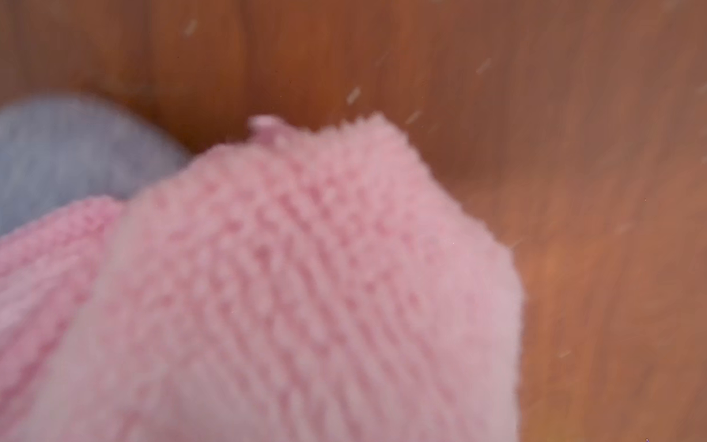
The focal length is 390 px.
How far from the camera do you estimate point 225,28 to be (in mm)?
70

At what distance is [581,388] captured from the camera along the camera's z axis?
0.475 feet

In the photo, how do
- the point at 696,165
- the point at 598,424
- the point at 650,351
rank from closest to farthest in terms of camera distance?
the point at 696,165 < the point at 650,351 < the point at 598,424

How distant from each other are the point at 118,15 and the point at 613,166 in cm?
11.1

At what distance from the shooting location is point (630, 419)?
0.518 ft

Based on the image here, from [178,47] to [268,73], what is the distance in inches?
0.71

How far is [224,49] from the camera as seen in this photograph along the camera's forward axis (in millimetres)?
72

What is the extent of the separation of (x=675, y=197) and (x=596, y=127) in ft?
0.103

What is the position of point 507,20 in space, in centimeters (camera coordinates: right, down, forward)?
(2.9, -3.6, 7.6)

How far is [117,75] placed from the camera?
7.1 cm

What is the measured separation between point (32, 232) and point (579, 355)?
0.498ft

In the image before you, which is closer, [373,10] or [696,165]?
[373,10]

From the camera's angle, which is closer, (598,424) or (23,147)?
(23,147)

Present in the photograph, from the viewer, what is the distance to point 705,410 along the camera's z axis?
15.9 centimetres

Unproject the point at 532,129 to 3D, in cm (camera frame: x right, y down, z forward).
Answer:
(3.9, -1.9, 8.9)

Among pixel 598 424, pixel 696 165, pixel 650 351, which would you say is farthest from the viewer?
pixel 598 424

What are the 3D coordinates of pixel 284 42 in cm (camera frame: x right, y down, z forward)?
(-1.4, -3.3, 7.3)

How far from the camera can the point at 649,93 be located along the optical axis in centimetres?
8.8

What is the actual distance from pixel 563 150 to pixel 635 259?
0.042m

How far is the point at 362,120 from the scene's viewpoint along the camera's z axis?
8.3 cm

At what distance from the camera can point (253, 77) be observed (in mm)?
75

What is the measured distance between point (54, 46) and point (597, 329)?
0.156 m

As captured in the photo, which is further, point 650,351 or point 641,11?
point 650,351
